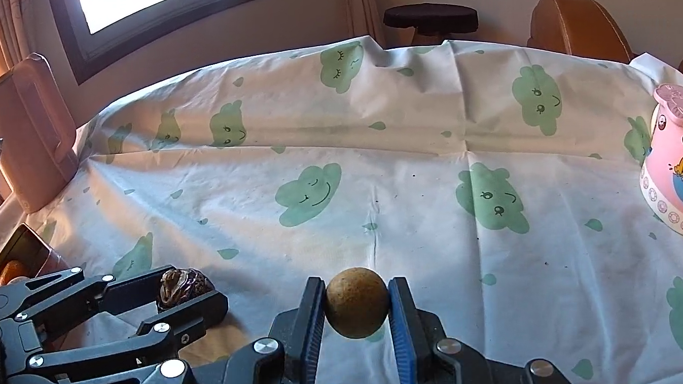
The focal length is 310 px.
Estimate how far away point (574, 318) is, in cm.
11.8
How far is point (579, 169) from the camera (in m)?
0.193
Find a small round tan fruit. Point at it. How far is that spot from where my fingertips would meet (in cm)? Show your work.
Where the fingertips would meet: at (356, 291), depth ≈ 12.9 cm
Small round tan fruit: at (356, 305), depth ≈ 10.6 cm
Ahead = object depth − fingertip depth = 10.6 − 12.9 = -2.3 cm
Right of the fingertips ≈ 0.0 cm
Down from the fingertips ≈ -0.1 cm
Total distance = √(ahead² + right² + down²) = √((-2.3)² + 0.0² + (-0.1)²) = 2.3 cm
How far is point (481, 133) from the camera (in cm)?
22.4
